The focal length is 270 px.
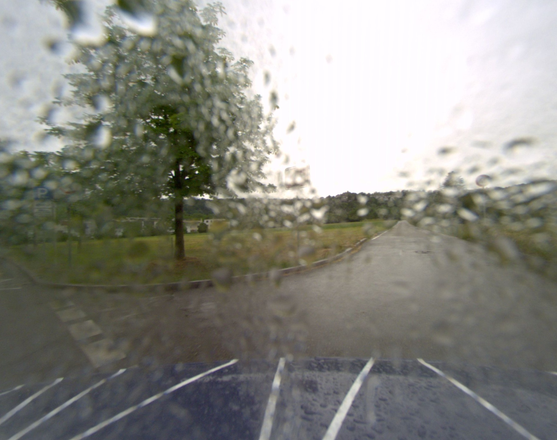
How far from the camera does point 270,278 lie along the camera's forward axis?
21.9 ft

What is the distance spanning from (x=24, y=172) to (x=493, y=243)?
26.6 m

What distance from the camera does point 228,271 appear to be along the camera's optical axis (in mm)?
8362

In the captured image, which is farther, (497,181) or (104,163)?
(497,181)

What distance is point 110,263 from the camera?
10.4m

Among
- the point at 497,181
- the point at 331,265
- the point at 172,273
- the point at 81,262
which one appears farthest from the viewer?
the point at 497,181

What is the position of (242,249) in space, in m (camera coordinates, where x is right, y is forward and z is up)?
(-1.72, 12.86, -1.44)

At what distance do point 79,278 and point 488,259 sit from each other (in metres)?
11.6

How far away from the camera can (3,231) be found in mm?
25104

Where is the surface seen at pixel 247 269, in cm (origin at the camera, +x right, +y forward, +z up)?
(-99, 842, -157)

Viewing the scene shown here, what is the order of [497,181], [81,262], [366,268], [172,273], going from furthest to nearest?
[497,181] → [81,262] → [172,273] → [366,268]

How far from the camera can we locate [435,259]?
7.35 m

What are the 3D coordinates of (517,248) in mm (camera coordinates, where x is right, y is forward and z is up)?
(7384, 8121, -867)

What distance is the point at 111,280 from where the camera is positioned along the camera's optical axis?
7.55 m

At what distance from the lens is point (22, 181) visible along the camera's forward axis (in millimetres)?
18246

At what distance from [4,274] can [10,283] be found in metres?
2.69

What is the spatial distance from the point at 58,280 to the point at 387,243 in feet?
38.1

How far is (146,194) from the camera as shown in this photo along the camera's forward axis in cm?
835

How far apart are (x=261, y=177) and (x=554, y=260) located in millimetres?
8024

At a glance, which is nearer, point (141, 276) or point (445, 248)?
point (141, 276)

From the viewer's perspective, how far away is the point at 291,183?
317 inches

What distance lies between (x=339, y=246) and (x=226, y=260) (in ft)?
13.8

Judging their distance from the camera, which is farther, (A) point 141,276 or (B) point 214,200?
(B) point 214,200
